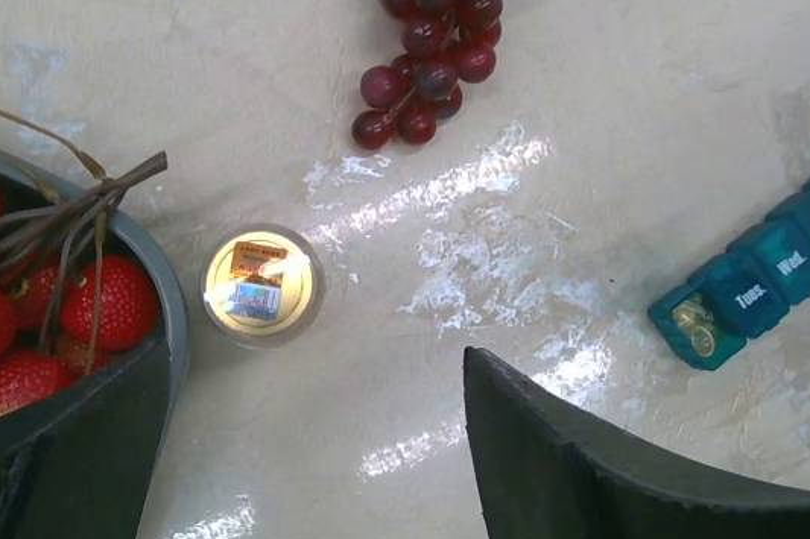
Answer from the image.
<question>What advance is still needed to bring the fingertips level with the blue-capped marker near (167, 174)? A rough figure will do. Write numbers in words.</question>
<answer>not found</answer>
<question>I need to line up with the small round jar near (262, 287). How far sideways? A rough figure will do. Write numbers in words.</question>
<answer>left by two centimetres</answer>
